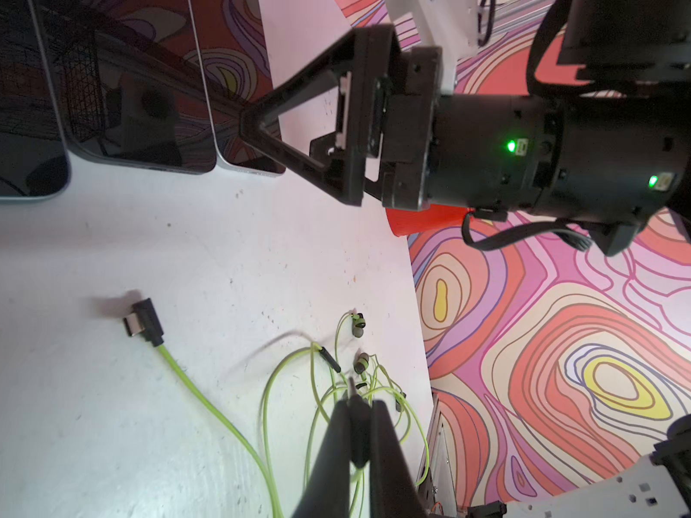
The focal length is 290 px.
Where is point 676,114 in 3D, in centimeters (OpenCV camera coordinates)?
(13.9, -5.7, 11.4)

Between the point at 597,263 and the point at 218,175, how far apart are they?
665 millimetres

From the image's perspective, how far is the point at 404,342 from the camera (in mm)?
500

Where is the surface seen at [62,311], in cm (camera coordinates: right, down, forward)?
(-10.3, 1.8, 11.0)

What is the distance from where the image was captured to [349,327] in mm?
319

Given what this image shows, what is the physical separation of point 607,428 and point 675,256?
1.085 feet

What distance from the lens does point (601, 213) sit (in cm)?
13.4

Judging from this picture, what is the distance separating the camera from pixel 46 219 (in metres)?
0.109

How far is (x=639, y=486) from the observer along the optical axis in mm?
252

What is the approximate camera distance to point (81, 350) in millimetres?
113

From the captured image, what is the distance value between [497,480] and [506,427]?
0.406 ft

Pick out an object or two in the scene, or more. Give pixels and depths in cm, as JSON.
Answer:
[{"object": "loose earphone plug", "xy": [144, 320], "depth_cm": 12.8}]

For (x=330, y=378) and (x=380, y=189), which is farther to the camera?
(x=330, y=378)

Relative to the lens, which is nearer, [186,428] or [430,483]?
[186,428]

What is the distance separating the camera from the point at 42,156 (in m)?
0.106

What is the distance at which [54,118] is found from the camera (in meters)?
0.110

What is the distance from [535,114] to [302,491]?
263 millimetres

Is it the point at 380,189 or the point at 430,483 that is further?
the point at 430,483
